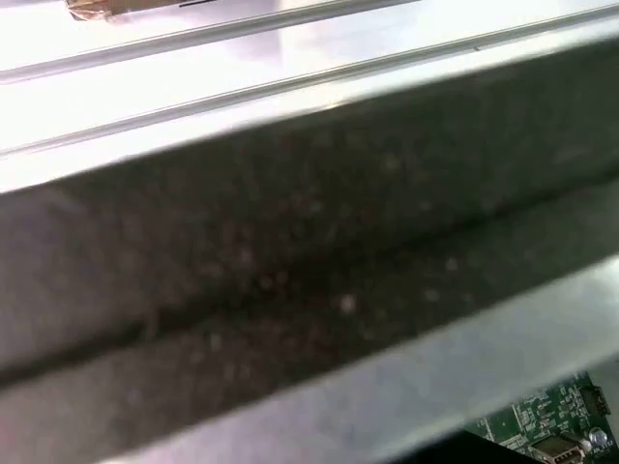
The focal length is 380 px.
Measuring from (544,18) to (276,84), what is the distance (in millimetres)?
172

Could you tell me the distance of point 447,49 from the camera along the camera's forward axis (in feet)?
0.71

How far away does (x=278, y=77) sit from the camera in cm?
20.1

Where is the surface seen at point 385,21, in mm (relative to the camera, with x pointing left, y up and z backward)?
(-42, 121, -214)

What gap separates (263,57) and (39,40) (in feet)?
0.35

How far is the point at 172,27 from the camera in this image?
0.20m

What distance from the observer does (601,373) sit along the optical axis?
194mm

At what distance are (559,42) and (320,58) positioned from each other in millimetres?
152

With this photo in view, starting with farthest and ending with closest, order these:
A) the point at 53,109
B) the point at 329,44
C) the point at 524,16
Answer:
the point at 524,16, the point at 329,44, the point at 53,109

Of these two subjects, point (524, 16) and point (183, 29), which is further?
point (524, 16)

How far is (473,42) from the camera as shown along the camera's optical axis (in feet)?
0.73

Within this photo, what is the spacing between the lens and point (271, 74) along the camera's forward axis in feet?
0.66

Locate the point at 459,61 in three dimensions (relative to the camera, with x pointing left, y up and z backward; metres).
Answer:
(-0.087, 0.102, -0.219)

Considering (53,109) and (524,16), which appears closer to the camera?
(53,109)

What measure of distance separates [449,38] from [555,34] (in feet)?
0.24

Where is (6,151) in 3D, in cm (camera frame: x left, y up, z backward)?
(14.0, 3.9, -17.4)

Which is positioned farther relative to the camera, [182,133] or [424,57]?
[424,57]

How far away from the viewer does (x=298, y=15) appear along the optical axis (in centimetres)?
20.7

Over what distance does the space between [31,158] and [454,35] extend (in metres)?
0.23

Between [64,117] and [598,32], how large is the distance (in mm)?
311

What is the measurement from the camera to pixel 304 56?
204 mm

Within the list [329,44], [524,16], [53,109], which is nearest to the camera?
[53,109]

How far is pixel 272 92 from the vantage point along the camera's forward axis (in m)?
0.20
